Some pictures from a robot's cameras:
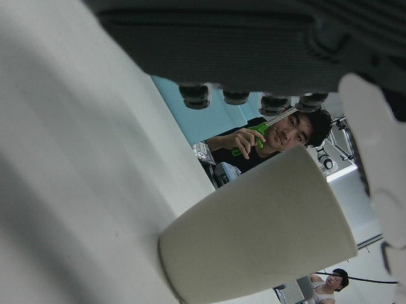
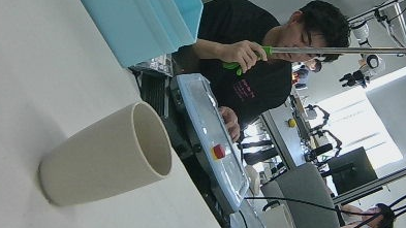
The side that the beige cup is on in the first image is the right.
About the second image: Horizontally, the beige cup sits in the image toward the left.
